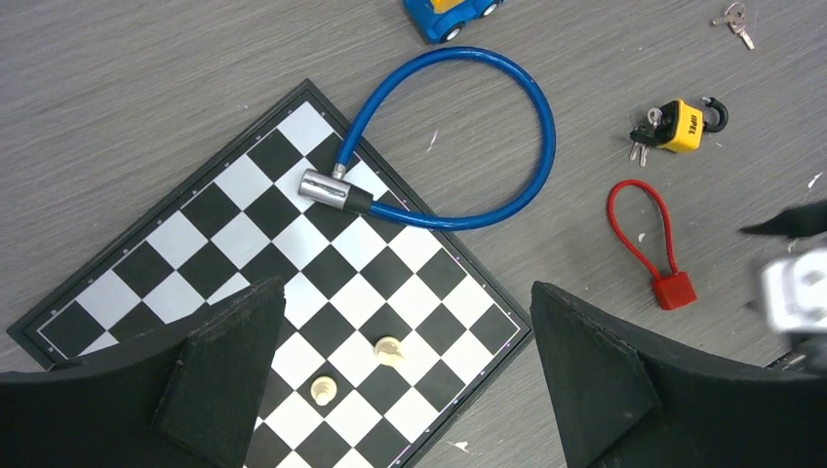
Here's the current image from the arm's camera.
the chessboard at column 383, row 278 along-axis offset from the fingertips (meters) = 0.131
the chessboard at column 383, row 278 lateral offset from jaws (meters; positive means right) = -0.023
